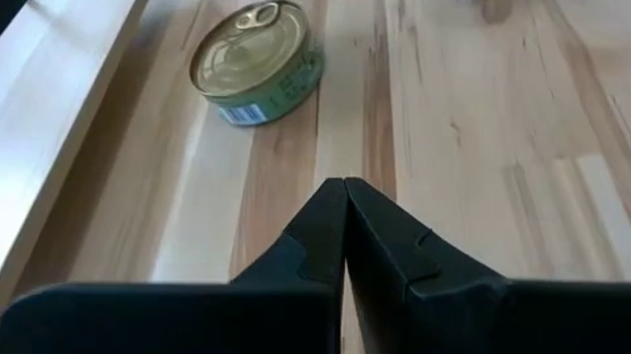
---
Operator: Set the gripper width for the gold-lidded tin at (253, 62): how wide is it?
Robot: Around 7.4 cm, I'd say.
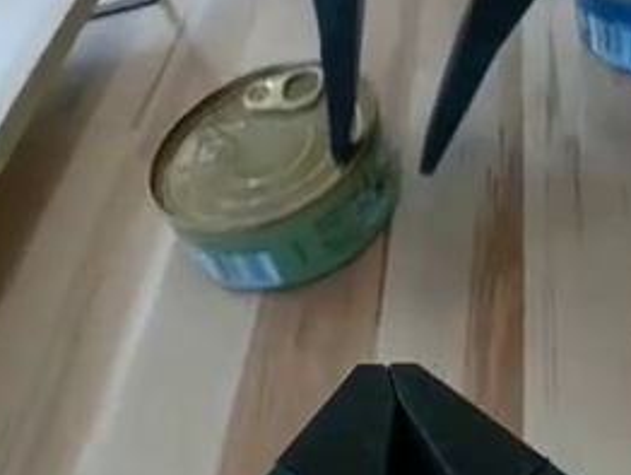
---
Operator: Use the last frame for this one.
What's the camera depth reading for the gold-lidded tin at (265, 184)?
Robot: I'd estimate 25.5 cm.
